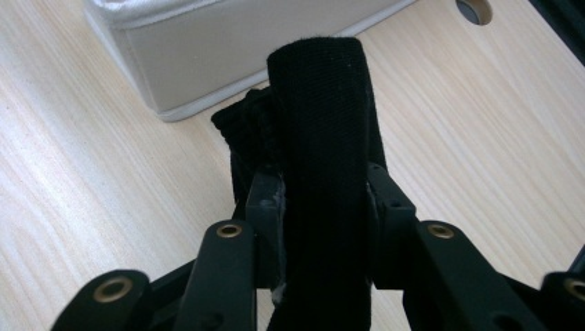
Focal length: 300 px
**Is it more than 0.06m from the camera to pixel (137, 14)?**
yes

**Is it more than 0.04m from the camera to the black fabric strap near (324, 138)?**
yes

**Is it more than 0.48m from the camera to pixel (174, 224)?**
no

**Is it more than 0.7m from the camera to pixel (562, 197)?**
no

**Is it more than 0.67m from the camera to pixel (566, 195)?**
no

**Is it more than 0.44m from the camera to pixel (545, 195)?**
no

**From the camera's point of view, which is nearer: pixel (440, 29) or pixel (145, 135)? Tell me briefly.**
Pixel (145, 135), it seems.

